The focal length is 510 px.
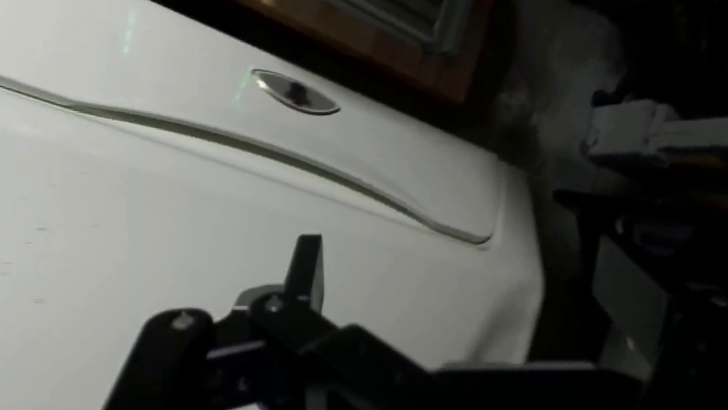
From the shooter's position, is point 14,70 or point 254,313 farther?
point 14,70

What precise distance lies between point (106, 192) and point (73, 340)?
4.34 inches

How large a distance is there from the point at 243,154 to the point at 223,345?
35.0 centimetres

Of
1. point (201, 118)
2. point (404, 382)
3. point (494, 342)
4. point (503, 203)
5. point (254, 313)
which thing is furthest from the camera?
point (503, 203)

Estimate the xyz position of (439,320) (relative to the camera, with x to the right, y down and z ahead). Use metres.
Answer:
(0.077, 0.118, 0.524)

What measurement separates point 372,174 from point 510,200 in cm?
21.0

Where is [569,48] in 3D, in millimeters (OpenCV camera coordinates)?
(538, -411, 1326)

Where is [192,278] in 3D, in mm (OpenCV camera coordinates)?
(-137, 58, 409)

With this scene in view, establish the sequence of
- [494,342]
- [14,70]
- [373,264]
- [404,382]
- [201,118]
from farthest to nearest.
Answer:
[494,342]
[373,264]
[201,118]
[14,70]
[404,382]

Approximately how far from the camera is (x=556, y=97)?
4.328 feet

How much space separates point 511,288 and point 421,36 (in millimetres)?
306

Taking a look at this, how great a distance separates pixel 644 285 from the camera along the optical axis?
5.25 inches

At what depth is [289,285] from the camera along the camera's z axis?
12.8cm

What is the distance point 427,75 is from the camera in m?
0.604

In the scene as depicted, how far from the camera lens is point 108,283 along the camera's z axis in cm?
38.4

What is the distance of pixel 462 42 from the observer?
62.0cm

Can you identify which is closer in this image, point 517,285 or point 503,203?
point 517,285

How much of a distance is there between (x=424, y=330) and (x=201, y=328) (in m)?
0.433

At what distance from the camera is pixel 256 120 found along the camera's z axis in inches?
18.10

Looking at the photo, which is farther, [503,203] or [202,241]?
[503,203]

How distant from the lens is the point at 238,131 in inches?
17.47

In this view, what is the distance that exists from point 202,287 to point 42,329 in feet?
0.368

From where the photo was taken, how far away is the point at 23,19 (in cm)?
37.7
